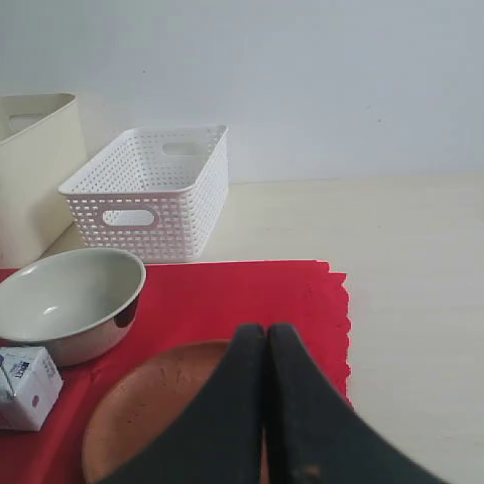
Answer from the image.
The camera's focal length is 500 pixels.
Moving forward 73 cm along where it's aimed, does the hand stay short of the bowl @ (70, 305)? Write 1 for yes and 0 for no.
0
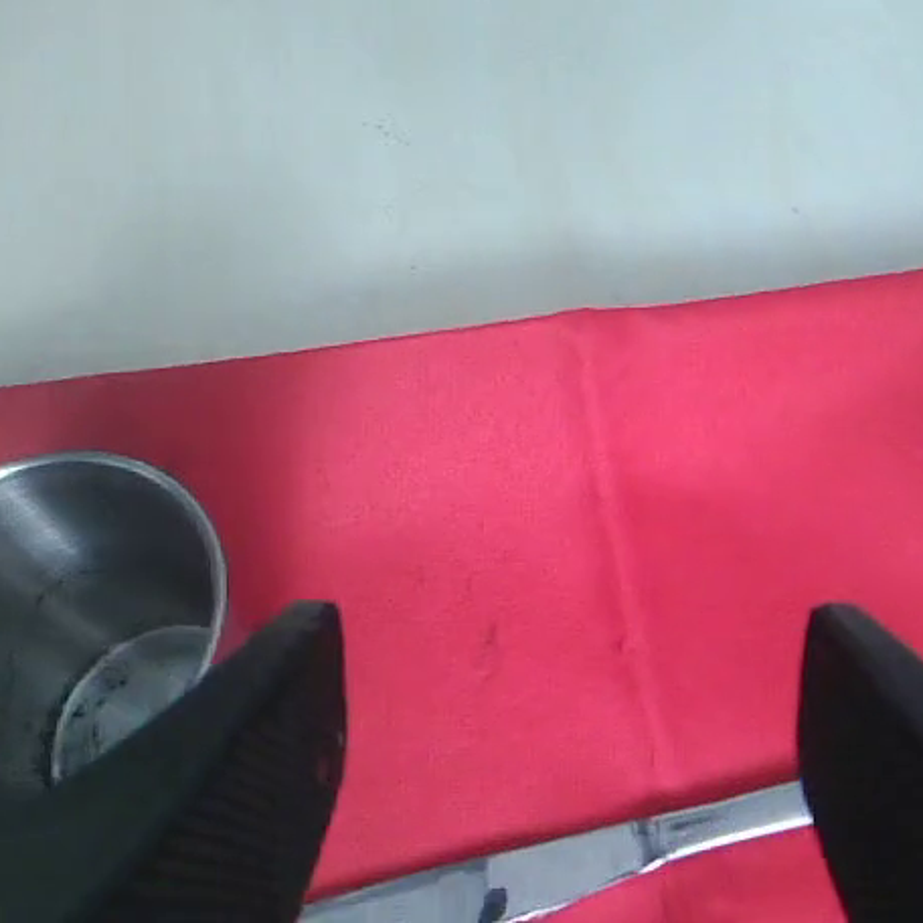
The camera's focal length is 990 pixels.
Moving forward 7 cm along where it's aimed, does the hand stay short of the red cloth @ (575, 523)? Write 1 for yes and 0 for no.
1
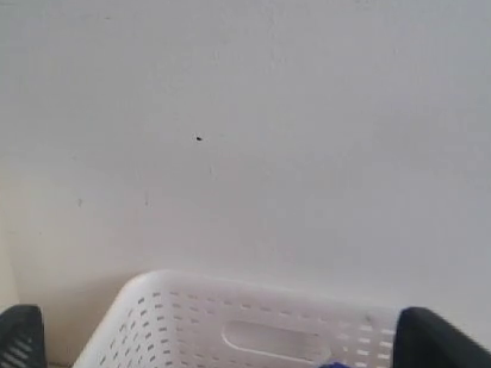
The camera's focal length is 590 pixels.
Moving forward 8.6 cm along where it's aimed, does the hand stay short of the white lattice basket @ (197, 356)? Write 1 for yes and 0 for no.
1
